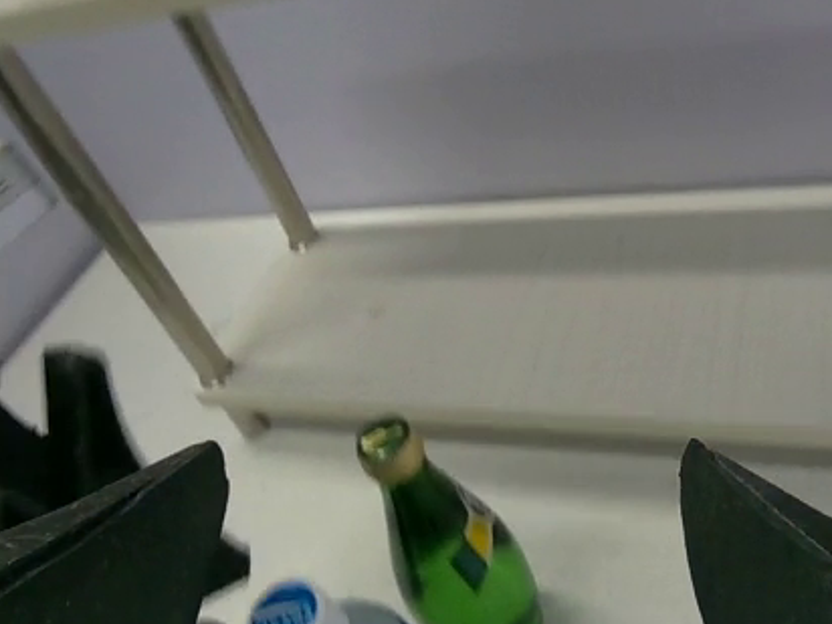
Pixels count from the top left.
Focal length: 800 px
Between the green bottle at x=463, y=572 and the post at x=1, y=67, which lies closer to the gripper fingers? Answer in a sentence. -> Between the post at x=1, y=67 and the green bottle at x=463, y=572, the end-of-arm tool is nearest to the green bottle.
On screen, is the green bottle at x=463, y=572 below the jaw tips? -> Yes.
